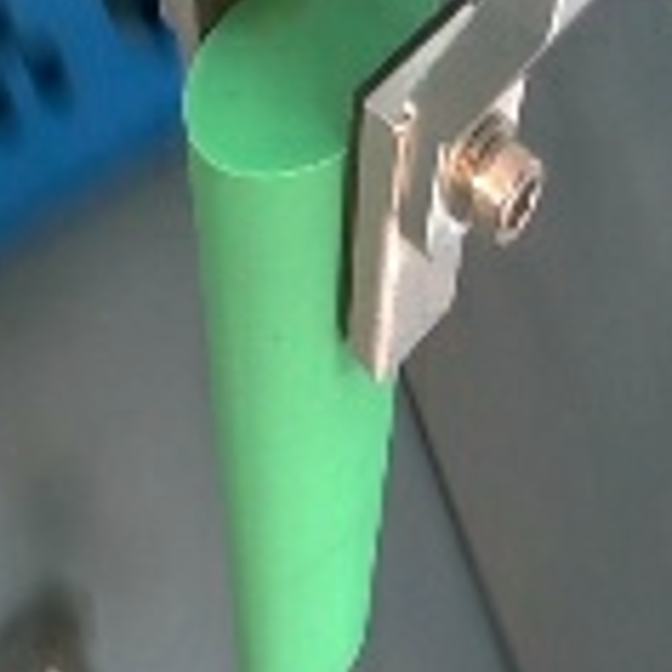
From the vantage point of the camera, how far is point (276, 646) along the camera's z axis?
0.203 meters

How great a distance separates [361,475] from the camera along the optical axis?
0.568 feet

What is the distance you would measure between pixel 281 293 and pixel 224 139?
0.020 metres

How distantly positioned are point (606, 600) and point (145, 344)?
27.0cm

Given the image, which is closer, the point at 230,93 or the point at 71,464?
the point at 230,93

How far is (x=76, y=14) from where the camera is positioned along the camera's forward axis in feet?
1.284

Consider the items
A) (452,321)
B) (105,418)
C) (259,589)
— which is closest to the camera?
(259,589)

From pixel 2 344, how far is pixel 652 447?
1.076ft

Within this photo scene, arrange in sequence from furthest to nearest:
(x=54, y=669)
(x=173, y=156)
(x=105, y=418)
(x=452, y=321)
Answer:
(x=452, y=321)
(x=173, y=156)
(x=105, y=418)
(x=54, y=669)

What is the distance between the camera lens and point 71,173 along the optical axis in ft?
1.255

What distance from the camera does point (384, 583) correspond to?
1.601 feet

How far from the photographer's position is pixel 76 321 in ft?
1.395

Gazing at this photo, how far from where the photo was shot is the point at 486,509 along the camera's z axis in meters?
0.503

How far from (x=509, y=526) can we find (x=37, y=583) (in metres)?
0.256

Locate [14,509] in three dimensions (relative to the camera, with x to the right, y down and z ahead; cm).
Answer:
(-15.0, 6.1, 40.1)

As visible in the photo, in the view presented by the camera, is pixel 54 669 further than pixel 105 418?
No

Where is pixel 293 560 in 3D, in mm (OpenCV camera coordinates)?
(-9, 35, 181)

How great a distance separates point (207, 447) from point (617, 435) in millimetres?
214

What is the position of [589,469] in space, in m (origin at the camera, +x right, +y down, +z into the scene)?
(0.134, 0.054, 0.481)

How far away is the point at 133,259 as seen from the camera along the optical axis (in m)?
0.442

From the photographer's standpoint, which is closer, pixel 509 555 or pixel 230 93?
pixel 230 93

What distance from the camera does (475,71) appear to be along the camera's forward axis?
0.364 feet

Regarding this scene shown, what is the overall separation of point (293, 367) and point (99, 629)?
0.999 feet
